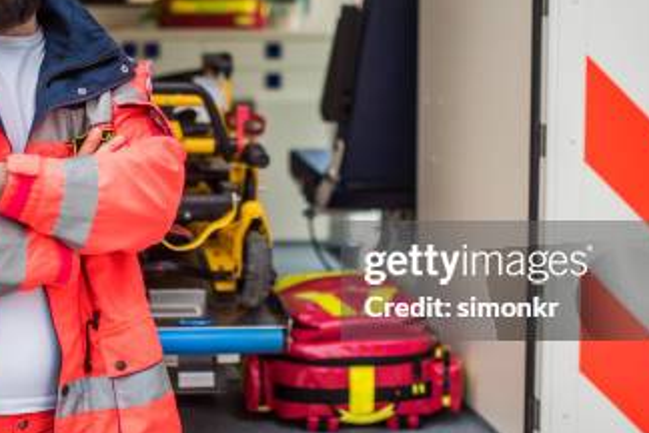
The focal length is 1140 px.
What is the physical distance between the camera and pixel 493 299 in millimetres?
2875

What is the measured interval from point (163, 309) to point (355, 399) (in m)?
0.61

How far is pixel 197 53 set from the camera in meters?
7.07

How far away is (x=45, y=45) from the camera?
1.89 metres

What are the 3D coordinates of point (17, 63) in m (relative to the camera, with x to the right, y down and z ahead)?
(-0.52, -0.26, 1.87)

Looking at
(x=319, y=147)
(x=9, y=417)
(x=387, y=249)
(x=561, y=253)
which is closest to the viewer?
(x=9, y=417)

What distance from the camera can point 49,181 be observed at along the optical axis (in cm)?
168

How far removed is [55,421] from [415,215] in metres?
2.58

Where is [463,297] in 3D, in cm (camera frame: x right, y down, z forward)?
(37, 22, 312)

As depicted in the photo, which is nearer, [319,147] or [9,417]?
[9,417]

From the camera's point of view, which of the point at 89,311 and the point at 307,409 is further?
the point at 307,409

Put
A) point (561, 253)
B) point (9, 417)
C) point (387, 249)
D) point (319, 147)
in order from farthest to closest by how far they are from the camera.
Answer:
point (319, 147), point (387, 249), point (561, 253), point (9, 417)

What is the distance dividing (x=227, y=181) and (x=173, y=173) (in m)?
1.76

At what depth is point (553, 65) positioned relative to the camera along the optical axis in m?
2.60

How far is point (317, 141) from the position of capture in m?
7.24

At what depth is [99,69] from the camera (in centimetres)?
186

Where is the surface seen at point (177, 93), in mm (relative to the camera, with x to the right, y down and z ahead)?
(-454, -380, 3477)

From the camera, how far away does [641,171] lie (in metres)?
2.66

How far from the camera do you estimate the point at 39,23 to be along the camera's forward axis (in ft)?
6.38

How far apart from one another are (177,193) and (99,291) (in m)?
0.21

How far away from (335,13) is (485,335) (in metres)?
5.29

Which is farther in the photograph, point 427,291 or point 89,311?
point 427,291

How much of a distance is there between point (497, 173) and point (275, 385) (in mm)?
901
